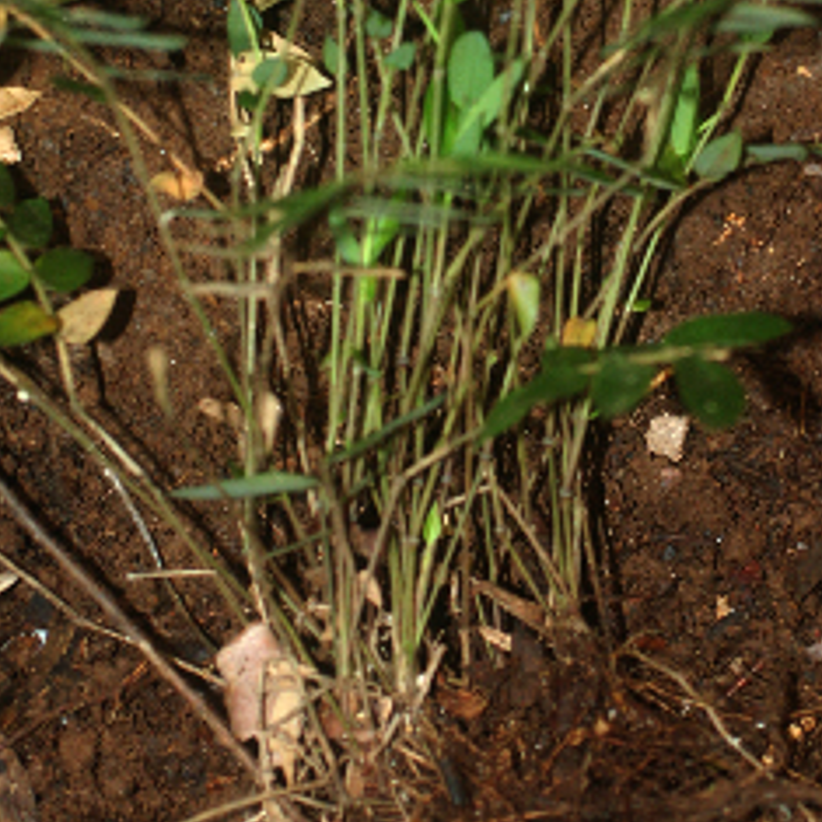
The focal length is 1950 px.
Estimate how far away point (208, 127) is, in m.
0.568
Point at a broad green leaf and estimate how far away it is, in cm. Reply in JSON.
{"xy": [250, 487], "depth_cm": 45.2}
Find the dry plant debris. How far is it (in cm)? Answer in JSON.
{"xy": [264, 697], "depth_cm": 50.8}
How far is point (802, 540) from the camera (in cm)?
54.9
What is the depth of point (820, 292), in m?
0.558
